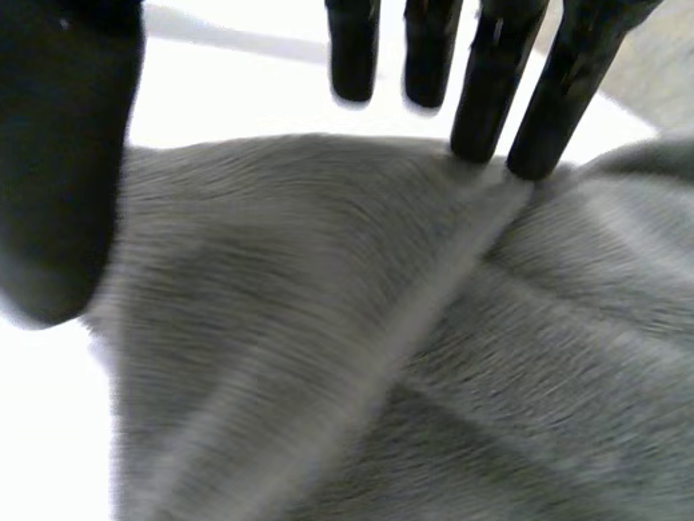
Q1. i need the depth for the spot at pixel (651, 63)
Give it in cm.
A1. ~71 centimeters

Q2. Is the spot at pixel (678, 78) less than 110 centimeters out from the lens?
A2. yes

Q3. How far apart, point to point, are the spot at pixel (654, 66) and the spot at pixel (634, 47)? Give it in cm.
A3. ~4 centimeters

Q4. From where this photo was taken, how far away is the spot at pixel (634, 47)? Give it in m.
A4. ~0.73 meters

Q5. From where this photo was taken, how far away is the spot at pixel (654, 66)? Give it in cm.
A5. ~71 centimeters

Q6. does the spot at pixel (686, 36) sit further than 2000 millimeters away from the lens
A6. no

